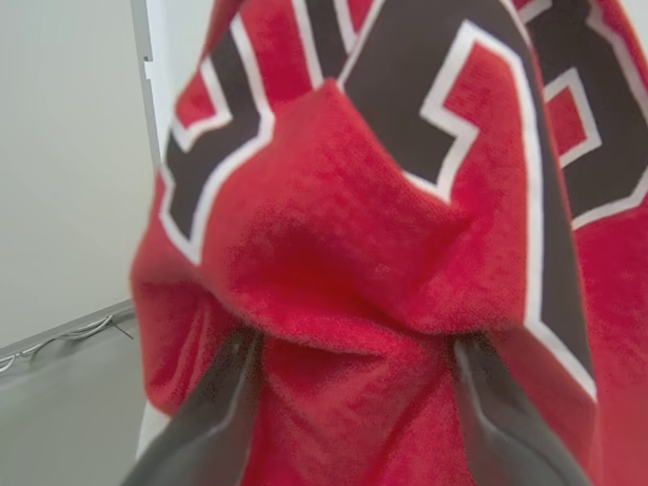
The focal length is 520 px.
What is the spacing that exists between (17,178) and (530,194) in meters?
0.895

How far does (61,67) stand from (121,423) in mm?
549

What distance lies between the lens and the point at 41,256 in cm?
87.9

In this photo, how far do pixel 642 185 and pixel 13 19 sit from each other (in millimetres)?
879

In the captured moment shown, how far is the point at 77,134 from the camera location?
2.878 ft

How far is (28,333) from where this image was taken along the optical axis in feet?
2.922

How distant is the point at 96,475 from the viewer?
70.6 centimetres

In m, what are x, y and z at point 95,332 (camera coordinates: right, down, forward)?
(-0.450, 0.178, 1.031)

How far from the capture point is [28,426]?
2.650 ft

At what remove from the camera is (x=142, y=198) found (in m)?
0.977

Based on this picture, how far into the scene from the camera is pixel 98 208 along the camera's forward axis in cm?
92.4

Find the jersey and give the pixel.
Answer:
(417, 174)

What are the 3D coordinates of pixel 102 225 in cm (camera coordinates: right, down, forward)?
(-38.2, -2.8, 93.8)

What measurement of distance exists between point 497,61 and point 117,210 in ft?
3.091

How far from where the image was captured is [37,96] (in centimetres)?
82.5
